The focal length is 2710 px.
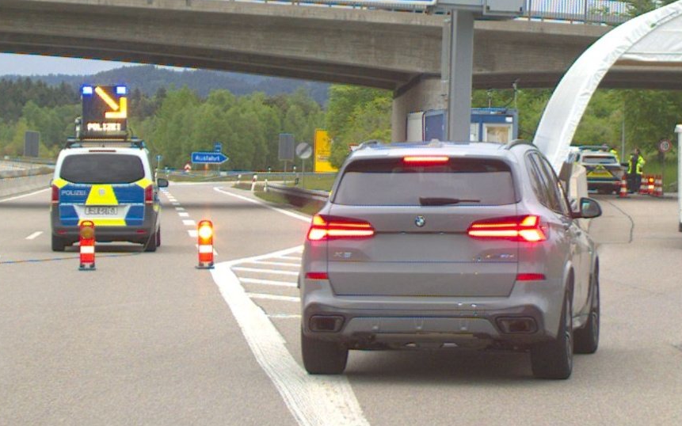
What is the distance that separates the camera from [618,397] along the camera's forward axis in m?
18.8

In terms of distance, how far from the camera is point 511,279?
61.7ft

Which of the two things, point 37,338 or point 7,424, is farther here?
point 37,338

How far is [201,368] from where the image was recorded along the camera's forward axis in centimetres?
2086

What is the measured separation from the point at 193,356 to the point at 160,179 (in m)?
25.6

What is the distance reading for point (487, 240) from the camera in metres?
18.8

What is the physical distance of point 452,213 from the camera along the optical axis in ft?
61.8

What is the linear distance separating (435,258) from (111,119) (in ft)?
99.1

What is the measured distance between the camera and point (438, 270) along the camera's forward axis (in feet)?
61.8

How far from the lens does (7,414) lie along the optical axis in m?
16.9

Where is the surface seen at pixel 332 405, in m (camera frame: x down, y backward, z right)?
(1.26, -17.93, -0.06)

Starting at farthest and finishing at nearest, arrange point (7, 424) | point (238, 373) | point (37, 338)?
point (37, 338)
point (238, 373)
point (7, 424)

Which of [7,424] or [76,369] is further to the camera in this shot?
[76,369]

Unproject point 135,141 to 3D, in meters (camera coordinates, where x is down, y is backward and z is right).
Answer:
(-1.31, -50.09, -3.80)

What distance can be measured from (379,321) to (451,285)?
565 millimetres

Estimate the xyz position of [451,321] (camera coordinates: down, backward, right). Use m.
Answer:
(0.75, -18.79, 0.76)

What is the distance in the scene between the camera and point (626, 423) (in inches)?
665

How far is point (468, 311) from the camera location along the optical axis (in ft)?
61.5

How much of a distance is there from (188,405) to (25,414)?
132 cm

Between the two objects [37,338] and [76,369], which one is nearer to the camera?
[76,369]

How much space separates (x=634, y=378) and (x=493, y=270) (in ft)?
7.41

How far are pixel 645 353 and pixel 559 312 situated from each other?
4.64 m

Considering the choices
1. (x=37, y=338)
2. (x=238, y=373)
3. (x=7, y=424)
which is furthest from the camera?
(x=37, y=338)
